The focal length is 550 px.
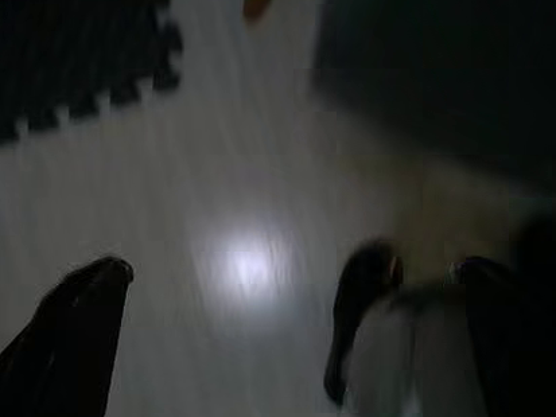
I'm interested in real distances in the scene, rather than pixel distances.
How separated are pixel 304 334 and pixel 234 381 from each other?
0.10 meters

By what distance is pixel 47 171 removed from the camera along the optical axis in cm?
65.3

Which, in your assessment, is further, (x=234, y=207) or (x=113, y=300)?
(x=234, y=207)

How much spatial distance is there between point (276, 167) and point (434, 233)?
19.5cm

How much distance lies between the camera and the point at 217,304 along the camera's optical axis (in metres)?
0.65

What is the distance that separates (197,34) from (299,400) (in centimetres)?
45.1

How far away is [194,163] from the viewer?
649mm

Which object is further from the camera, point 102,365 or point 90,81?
point 90,81

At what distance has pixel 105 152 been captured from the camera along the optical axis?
650 millimetres

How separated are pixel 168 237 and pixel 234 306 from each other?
0.373ft

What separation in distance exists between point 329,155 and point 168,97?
19.9 centimetres

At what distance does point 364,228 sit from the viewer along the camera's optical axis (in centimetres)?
63.8

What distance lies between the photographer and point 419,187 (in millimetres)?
633

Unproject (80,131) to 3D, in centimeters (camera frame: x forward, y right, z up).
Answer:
(64.8, -23.6, 9.3)

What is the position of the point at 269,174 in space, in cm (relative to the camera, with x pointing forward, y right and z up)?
(63.2, -0.9, 4.0)

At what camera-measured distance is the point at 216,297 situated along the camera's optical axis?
0.65m

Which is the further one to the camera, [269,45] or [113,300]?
[269,45]

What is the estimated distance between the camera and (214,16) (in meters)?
0.63

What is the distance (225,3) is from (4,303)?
0.45m

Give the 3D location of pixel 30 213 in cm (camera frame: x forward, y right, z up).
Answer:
(65.7, -30.2, -0.5)

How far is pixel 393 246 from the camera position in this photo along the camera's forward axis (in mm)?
639
